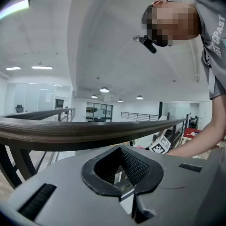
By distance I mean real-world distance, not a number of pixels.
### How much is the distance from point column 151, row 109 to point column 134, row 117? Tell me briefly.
Close to 2.3 m.

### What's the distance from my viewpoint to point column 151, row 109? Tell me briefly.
Estimated at 6.1 m.

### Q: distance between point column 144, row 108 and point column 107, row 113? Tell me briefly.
Straight line: 5.0 m.

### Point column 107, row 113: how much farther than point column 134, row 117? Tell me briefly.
That's about 1.8 m.

